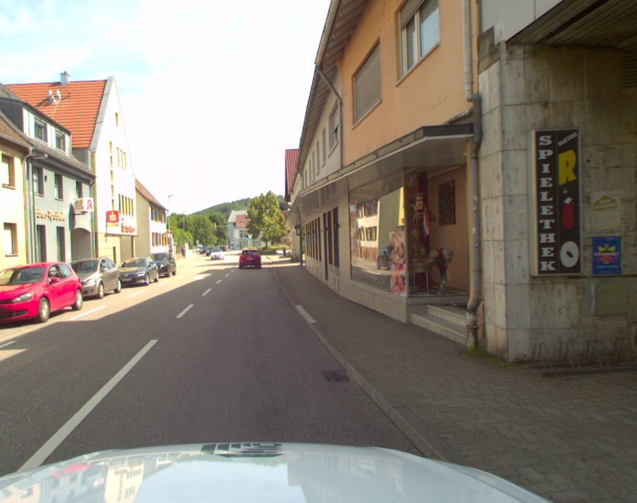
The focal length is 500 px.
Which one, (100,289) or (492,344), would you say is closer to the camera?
(492,344)

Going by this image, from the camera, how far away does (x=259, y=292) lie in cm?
1883

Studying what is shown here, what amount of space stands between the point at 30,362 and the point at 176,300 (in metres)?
8.80

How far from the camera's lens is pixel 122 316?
11397 mm

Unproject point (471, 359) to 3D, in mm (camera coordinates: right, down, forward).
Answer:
(1768, 1289, 6405)

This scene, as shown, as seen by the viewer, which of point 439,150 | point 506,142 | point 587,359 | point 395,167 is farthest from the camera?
point 395,167

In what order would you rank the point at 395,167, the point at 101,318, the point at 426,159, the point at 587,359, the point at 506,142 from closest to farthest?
the point at 587,359 → the point at 506,142 → the point at 426,159 → the point at 395,167 → the point at 101,318

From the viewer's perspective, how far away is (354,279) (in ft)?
43.6

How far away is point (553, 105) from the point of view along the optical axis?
265 inches

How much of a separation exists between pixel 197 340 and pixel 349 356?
9.66 feet

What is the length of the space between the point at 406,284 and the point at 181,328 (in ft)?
14.5

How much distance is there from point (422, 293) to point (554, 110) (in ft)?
13.8

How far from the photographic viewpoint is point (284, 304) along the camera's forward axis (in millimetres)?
14527

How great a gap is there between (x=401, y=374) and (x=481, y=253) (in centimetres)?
191

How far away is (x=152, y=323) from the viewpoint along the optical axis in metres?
10.3

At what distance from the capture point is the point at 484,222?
6.72 metres

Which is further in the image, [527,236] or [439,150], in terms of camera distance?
[439,150]

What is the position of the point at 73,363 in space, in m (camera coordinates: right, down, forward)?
(-3.46, 1.55, 6.49)

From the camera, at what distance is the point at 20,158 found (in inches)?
738

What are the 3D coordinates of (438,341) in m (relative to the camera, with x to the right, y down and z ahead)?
(1.68, 1.30, 7.67)

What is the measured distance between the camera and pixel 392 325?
30.0ft

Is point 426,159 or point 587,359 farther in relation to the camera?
point 426,159

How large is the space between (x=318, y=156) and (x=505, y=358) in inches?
648
